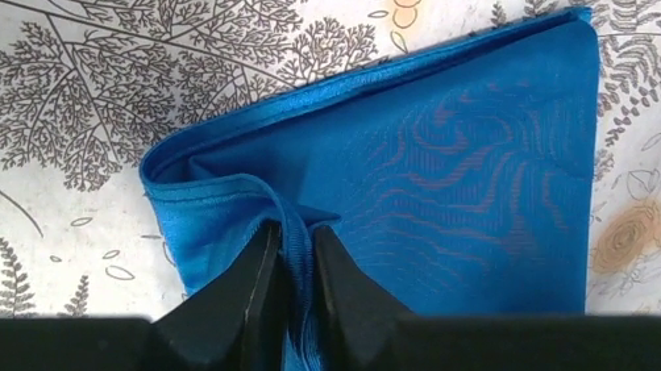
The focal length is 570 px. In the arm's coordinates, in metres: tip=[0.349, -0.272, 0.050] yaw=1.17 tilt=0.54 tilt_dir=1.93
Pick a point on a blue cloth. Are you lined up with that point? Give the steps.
Blue cloth: at (424, 153)
Spot straight below the gripper: (256, 170)
Gap right in the picture ≈ 0.062 m
Gap up in the picture ≈ -0.007 m (measured parallel to the ground, though from here the point appears above the landing spot)
Picture right, in the arm's axes = (cos(yaw), sin(yaw)) = (cos(1.17), sin(1.17)) = (0.390, 0.921)
Picture up, in the arm's axes = (-sin(yaw), cos(yaw)) = (-0.921, 0.390)
Move = gap right × picture right + gap up × picture up = 0.062 × (0.390, 0.921) + (-0.007) × (-0.921, 0.390) = (0.031, 0.054) m
Target = tip + move = (0.349, -0.272) + (0.031, 0.054) = (0.380, -0.218) m
Length of the move = √(0.031² + 0.054²) = 0.062 m
Lined up (within 0.02 m)? 0.062 ≥ 0.02, so no
